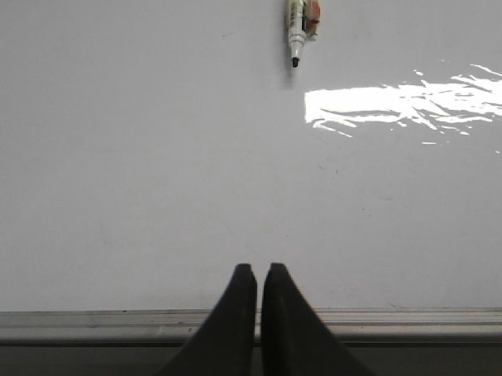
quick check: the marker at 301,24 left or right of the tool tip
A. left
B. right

B

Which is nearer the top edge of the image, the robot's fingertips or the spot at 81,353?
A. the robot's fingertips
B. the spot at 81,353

A

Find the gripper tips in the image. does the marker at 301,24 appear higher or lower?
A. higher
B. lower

A

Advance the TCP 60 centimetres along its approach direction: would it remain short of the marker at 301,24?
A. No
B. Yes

A

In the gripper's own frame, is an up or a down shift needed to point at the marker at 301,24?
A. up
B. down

A

